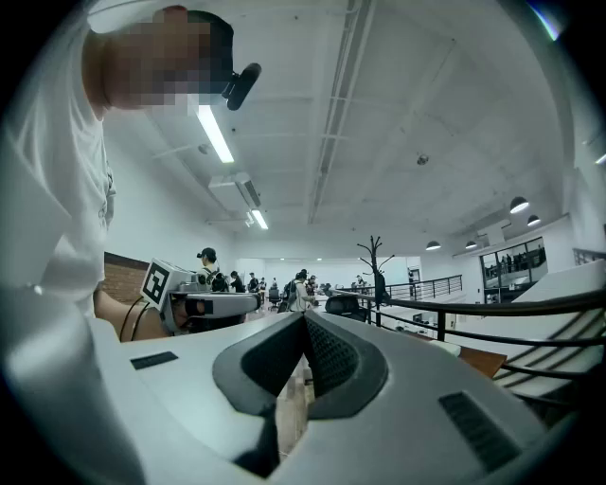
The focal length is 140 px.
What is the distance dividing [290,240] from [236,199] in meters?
2.86

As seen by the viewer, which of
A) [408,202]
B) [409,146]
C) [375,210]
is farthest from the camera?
[375,210]

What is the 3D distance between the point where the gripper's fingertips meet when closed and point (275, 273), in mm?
5880

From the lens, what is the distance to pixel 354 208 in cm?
444.3

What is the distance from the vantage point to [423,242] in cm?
489.6

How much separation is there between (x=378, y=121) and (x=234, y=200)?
10.045 ft

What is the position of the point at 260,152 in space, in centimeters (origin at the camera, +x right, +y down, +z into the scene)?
(-81.8, -169.6, 240.6)

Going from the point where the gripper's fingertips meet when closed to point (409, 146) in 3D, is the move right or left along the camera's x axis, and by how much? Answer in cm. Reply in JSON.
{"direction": "right", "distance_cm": 207.7}

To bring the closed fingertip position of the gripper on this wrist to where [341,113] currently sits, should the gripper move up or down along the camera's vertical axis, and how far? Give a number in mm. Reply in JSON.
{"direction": "up", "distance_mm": 1943}

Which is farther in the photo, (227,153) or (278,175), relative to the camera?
(278,175)

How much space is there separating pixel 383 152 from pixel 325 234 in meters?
3.39

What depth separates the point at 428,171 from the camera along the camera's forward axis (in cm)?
257.0

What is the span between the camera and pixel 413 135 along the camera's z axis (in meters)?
1.85

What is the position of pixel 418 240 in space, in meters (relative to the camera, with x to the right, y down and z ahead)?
(4.700, -0.055, 4.917)

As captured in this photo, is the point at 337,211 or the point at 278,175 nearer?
the point at 278,175

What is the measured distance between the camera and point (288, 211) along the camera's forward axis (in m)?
4.57

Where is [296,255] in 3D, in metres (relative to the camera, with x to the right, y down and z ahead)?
(-0.249, 0.508, 5.177)

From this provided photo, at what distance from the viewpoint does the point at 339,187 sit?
355.0 cm

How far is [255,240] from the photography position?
5305 millimetres

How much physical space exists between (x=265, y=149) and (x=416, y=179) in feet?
11.89

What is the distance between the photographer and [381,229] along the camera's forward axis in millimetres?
5047

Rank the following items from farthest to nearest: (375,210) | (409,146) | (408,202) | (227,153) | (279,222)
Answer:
1. (279,222)
2. (375,210)
3. (408,202)
4. (409,146)
5. (227,153)

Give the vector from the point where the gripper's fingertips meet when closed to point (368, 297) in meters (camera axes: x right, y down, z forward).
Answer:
(1.070, 0.869, 2.005)

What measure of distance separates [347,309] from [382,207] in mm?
4171

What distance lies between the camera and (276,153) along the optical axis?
2450mm

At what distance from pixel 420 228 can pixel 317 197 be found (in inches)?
184.49

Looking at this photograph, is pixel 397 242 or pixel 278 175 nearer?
pixel 278 175
